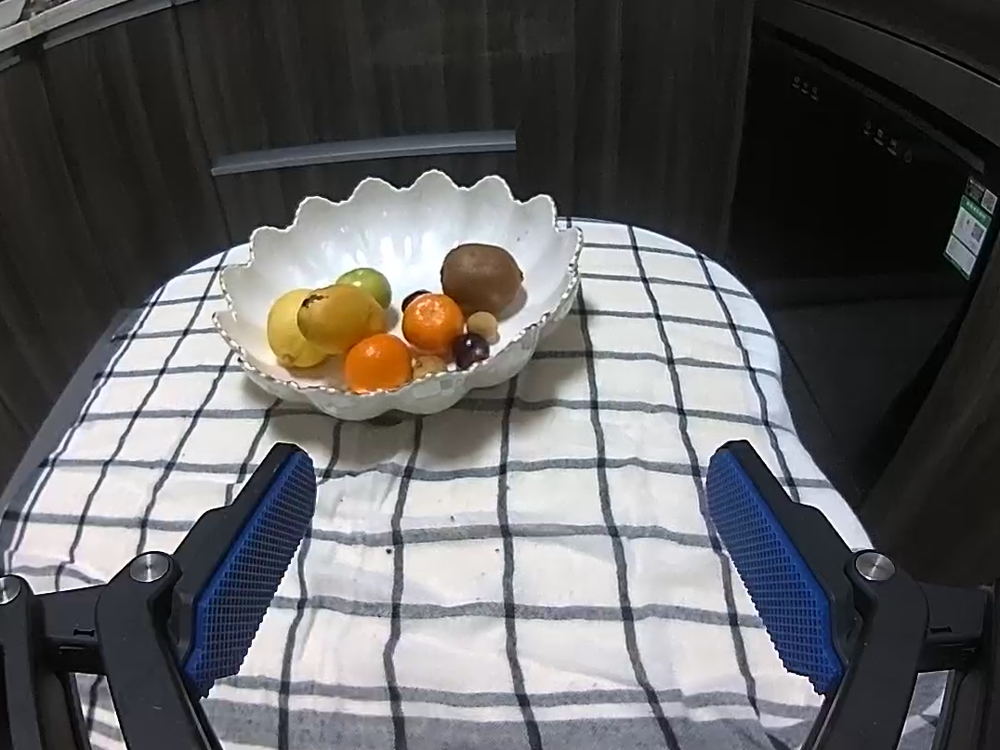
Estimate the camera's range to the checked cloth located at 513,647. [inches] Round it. Relative to the camera, the checked cloth located at 513,647 sits at a depth of 10 inches.
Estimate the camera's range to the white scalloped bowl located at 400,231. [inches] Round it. Relative to the camera, the white scalloped bowl located at 400,231 sits at a depth of 21 inches.
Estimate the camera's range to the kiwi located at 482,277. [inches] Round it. Relative to the camera, the kiwi located at 482,277 sits at a depth of 17 inches.
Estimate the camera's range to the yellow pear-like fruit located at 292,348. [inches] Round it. Relative to the camera, the yellow pear-like fruit located at 292,348 sits at a depth of 15 inches.
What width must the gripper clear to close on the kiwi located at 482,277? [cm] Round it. Width-wise, the kiwi located at 482,277 comes in at 6 centimeters.
